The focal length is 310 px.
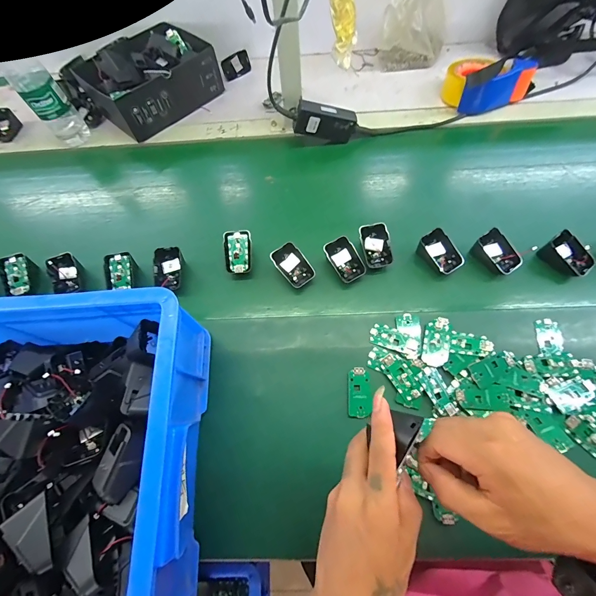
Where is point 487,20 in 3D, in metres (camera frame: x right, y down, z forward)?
(0.541, -0.794, 0.882)

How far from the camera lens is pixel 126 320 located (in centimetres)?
37.4

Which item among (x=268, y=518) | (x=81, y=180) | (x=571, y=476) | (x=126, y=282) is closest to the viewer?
(x=571, y=476)

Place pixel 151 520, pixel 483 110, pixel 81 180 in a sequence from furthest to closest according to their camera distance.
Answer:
pixel 81 180 > pixel 483 110 > pixel 151 520

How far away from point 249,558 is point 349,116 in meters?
0.711

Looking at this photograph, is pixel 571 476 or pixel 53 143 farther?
pixel 53 143

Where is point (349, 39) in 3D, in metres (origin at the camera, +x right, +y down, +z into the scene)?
(0.030, -0.151, 0.180)

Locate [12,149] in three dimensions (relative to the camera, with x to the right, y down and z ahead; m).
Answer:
(-0.628, -0.326, 0.677)

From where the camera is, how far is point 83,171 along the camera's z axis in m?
0.694

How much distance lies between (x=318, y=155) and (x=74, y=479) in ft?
2.090

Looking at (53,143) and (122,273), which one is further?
(53,143)

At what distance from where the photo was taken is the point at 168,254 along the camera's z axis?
1.634 ft

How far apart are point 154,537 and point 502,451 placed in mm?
280

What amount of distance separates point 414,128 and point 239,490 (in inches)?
28.29

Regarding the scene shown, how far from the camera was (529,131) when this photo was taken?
628mm

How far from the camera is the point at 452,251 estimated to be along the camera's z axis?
1.580 ft

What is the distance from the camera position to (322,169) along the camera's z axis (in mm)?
622

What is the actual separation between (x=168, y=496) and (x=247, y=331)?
0.228 meters

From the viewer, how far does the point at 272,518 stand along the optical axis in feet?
1.339

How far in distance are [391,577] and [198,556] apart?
0.852 feet

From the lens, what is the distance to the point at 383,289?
0.497 meters

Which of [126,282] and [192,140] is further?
[192,140]

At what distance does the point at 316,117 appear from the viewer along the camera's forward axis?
1.861 ft
